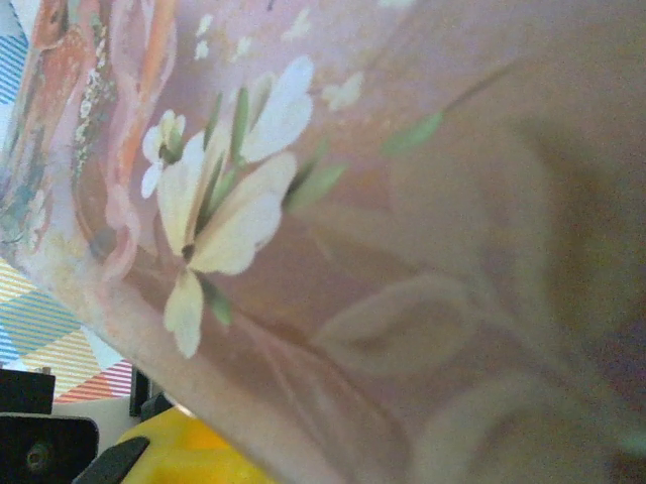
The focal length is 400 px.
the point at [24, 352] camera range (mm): 551
